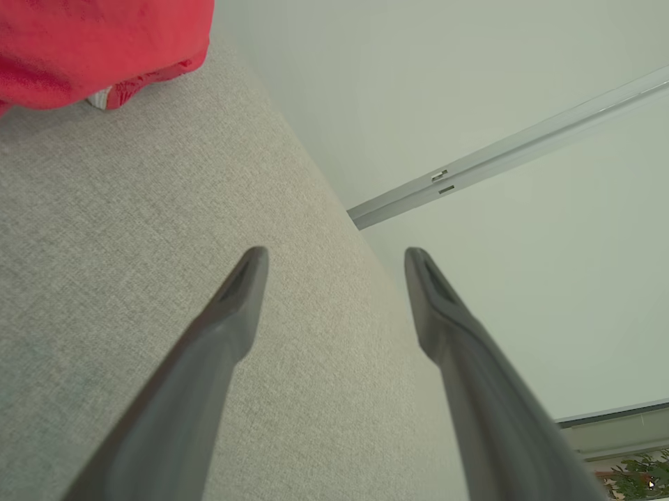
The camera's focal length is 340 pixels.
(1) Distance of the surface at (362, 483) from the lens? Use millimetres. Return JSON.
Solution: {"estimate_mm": 261}
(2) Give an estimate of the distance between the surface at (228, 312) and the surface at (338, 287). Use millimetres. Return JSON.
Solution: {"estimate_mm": 255}
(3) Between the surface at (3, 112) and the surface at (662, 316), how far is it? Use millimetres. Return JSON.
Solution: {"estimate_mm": 1143}
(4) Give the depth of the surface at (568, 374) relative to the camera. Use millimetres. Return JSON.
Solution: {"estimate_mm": 951}
